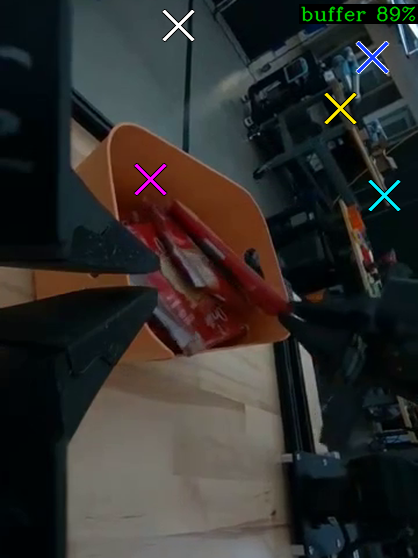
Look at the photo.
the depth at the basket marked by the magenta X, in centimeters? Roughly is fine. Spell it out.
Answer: thirty-six centimetres
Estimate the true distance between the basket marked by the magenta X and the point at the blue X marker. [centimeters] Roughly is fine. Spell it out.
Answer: five hundred nine centimetres
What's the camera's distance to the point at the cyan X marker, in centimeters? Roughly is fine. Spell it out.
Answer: three hundred sixty-six centimetres
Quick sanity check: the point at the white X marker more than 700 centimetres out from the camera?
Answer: no
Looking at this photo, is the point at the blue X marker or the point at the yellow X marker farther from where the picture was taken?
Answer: the point at the blue X marker
